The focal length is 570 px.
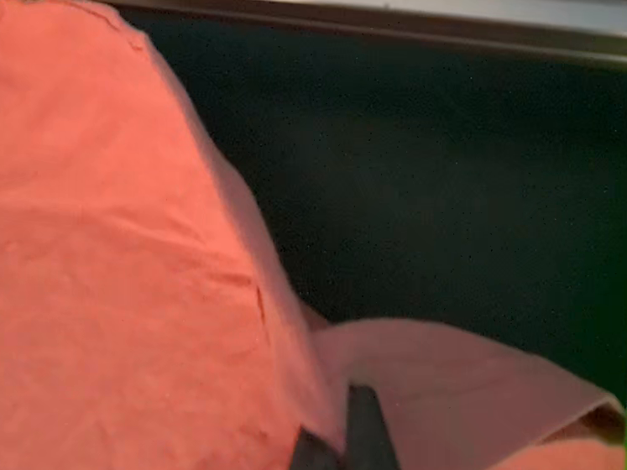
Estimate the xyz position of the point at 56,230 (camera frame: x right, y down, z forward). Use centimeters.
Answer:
(-14.5, -0.5, 33.2)

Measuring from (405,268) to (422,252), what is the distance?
11 millimetres

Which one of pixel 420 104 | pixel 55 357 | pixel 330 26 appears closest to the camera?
pixel 330 26

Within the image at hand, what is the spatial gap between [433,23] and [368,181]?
8.8 cm

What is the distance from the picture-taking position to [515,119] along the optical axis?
0.266 meters

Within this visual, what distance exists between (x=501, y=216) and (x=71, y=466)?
0.770 feet

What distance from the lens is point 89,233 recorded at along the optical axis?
32.5 cm

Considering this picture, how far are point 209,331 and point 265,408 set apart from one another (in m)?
0.044

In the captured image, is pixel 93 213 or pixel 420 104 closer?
pixel 420 104

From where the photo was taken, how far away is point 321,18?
243 mm

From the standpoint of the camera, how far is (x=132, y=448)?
0.297 m

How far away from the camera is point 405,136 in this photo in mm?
283

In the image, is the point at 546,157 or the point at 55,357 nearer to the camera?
the point at 546,157

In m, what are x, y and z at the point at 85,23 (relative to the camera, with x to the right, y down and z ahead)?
(-0.111, -0.096, 0.263)

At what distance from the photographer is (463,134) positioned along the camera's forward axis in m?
0.274

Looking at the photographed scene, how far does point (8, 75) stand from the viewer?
29.4cm

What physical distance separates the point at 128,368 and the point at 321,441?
0.787 ft

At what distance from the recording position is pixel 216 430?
0.287 metres

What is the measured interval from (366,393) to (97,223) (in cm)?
26.3

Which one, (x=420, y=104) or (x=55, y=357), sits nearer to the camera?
(x=420, y=104)

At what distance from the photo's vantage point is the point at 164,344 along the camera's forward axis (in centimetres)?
30.2

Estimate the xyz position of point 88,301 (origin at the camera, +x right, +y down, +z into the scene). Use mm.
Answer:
(-119, 30, 318)

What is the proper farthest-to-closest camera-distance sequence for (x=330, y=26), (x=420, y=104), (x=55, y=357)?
(x=55, y=357)
(x=420, y=104)
(x=330, y=26)
